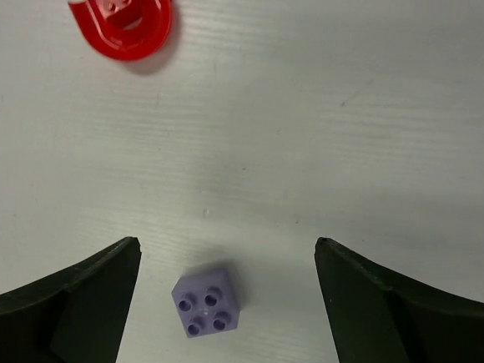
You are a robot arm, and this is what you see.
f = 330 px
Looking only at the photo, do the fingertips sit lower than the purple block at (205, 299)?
no
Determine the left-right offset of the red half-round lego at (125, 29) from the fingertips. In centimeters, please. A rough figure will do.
left 5
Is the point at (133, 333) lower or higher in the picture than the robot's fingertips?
lower
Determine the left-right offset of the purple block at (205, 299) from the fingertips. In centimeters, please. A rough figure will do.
left 1
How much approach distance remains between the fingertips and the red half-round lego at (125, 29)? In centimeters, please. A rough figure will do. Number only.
9
